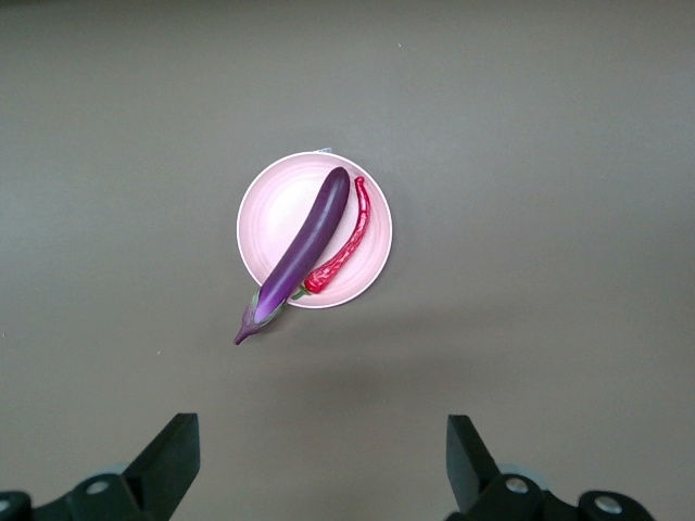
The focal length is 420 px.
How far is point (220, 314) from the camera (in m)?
0.571
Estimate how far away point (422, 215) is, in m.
0.549
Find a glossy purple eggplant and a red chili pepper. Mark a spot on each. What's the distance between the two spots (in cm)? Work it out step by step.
Glossy purple eggplant: pixel (317, 230), depth ≈ 51.2 cm
Red chili pepper: pixel (321, 276), depth ≈ 53.9 cm
Difference across the image ≈ 5.6 cm
Depth difference = 53.9 − 51.2 = 2.7 cm
Straight-line distance = √(difference across the image² + depth difference²) = √(5.6² + 2.7²) = 6.2 cm
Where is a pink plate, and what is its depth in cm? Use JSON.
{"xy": [278, 200], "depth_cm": 54.8}
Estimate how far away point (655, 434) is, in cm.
55.5
